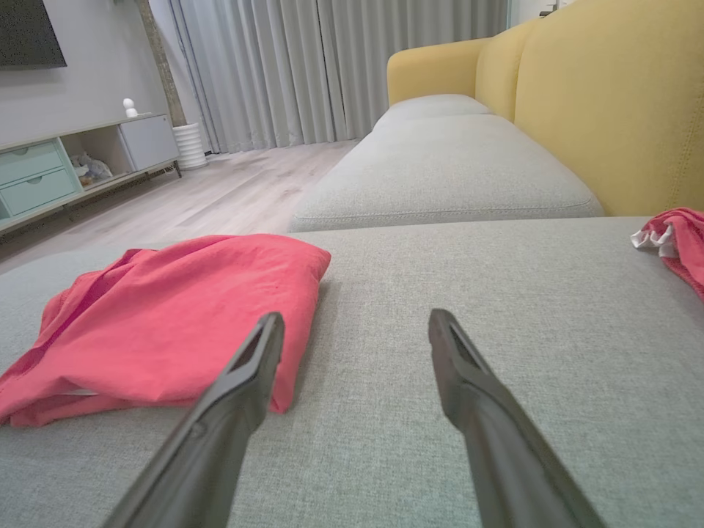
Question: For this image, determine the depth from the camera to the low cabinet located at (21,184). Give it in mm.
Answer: approximately 1788 millimeters

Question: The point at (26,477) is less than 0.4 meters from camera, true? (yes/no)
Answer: yes

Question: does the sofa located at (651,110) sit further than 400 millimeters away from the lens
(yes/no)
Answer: yes

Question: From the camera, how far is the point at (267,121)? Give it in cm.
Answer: approximately 375.1 centimeters

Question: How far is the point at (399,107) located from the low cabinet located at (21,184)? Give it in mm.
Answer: approximately 2065 millimeters

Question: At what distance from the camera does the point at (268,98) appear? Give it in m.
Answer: approximately 3.658 meters

